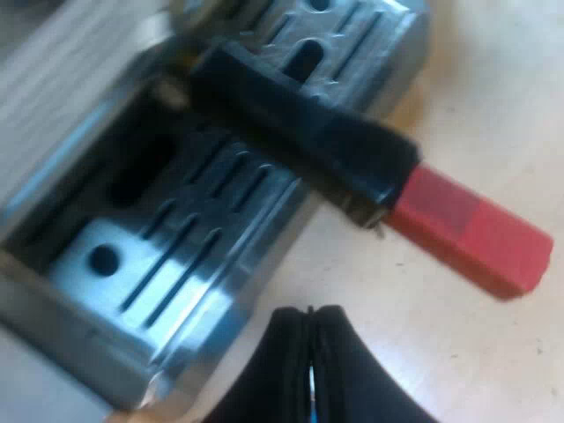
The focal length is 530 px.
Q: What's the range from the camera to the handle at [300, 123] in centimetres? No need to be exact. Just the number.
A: 16
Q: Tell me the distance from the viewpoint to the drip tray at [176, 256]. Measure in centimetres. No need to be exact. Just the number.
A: 30
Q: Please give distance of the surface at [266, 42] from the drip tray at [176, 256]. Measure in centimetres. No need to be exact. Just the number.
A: 15
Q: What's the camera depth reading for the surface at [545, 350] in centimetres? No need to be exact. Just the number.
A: 35
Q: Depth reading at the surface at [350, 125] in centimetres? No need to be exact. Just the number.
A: 17
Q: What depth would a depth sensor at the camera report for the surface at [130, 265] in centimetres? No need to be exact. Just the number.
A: 29
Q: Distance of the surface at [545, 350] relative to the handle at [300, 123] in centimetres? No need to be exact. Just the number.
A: 27
